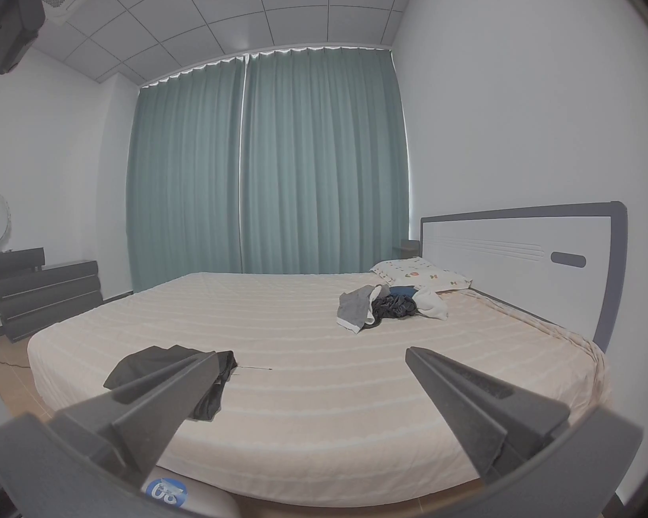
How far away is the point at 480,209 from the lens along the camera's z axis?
980 mm

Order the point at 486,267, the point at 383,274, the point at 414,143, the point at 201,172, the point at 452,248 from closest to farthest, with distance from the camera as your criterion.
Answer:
1. the point at 486,267
2. the point at 452,248
3. the point at 383,274
4. the point at 414,143
5. the point at 201,172

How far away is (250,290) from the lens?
3.982ft

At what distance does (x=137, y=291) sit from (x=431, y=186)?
11.370 ft

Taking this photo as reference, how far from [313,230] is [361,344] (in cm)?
148.4

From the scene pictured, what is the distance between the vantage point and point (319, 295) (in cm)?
115.2

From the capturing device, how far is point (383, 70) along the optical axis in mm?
1721

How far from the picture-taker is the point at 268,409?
358 mm

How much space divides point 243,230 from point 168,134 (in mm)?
1561

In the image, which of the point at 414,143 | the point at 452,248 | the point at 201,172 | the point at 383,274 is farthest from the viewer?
the point at 201,172

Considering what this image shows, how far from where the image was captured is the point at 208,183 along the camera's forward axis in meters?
1.88

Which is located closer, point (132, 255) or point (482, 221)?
point (482, 221)

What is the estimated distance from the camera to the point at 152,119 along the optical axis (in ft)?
5.66

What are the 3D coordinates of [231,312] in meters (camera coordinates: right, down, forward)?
(-0.416, 0.245, 0.858)

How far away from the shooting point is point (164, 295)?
3.277 feet

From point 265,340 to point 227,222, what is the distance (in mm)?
1663

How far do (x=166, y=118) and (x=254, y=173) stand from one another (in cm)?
146.7

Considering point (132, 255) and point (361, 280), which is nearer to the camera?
point (361, 280)

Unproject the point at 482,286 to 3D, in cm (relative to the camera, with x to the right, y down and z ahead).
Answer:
(86.4, 15.4, 96.5)

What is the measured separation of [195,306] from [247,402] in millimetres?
704

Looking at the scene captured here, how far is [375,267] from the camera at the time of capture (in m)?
1.70

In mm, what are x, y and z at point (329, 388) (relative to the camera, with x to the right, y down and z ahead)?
(18, 301, 433)

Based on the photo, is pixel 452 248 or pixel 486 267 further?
pixel 452 248
